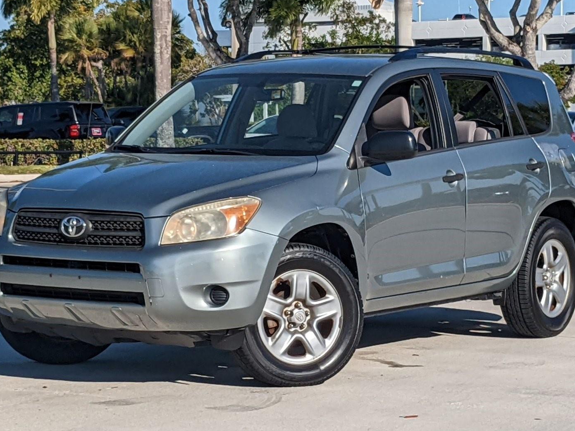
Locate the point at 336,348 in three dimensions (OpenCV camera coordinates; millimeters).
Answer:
(261, 707, 6429)

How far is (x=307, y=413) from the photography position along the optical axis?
5821 millimetres

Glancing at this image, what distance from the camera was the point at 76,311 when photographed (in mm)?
6022

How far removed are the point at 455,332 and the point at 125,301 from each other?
10.1 feet

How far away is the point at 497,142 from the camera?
7.68 meters

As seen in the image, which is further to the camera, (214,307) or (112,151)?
(112,151)

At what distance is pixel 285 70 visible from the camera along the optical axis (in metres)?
7.32

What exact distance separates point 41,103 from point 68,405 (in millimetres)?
28516

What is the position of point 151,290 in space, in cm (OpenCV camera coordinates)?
(-65, 36, 582)

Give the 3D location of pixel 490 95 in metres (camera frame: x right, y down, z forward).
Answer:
(1.35, -0.80, 8.05)

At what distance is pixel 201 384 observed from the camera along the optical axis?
651cm

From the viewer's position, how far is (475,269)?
7.33 m

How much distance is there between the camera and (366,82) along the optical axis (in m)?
7.00

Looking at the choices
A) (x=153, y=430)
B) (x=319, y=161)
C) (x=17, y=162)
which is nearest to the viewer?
(x=153, y=430)

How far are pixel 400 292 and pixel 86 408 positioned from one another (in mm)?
1958

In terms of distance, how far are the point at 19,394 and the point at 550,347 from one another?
339cm

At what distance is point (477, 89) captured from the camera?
8.08 metres

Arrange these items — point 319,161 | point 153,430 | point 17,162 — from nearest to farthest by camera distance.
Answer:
point 153,430
point 319,161
point 17,162

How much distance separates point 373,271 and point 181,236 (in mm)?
1276

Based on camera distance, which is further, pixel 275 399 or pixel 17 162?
pixel 17 162

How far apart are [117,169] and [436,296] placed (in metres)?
2.04

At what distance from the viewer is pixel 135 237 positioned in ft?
19.4
